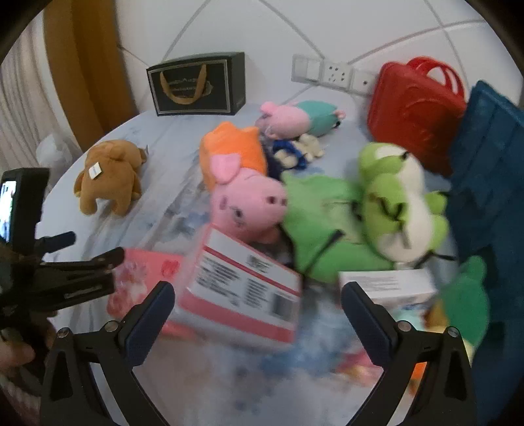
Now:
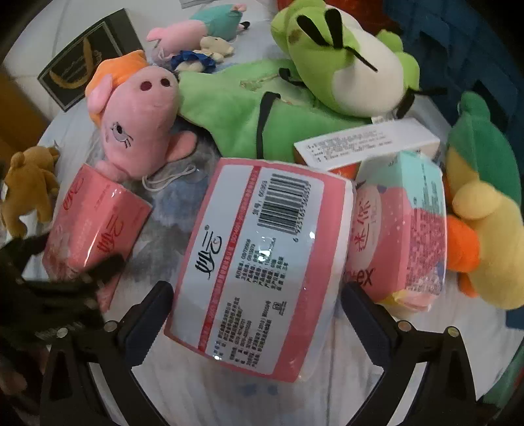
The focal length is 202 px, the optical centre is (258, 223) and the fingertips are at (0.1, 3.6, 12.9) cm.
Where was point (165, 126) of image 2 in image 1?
[269, 227]
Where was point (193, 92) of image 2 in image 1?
[292, 207]
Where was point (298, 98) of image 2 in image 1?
[354, 230]
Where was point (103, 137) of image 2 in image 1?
[216, 202]
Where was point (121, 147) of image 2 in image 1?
[231, 223]
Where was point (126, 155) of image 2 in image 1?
[234, 231]
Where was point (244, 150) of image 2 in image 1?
[308, 265]
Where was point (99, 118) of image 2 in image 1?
[216, 183]
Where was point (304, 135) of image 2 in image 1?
[346, 267]
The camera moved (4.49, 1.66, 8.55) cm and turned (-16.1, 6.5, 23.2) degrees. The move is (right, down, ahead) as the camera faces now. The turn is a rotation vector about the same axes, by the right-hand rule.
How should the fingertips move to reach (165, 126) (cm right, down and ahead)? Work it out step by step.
Match in image 1: (269, 227)
Lens distortion: too large to triangulate
Depth ≈ 12.6 cm
Right of the camera ≈ -6.9 cm
Down from the camera ≈ -7.2 cm
From the fingertips = (right, down, depth) - fingertips = (-6.9, -7.2, 12.6) - (0.1, 3.6, 12.9) = (-7.0, -10.8, -0.3) cm
Would closing now pinch that exact spot? no
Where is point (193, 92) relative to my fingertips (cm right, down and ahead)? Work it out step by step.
Match in image 1: (292, 207)
Lens distortion: too large to triangulate
Depth ≈ 13.2 cm
Right of the camera ≈ -5.2 cm
Down from the camera ≈ -10.6 cm
From the fingertips = (right, down, depth) - fingertips = (-5.2, -10.6, 13.2) - (0.1, 3.6, 12.9) = (-5.3, -14.2, 0.3) cm
Would closing now pinch that exact spot? no
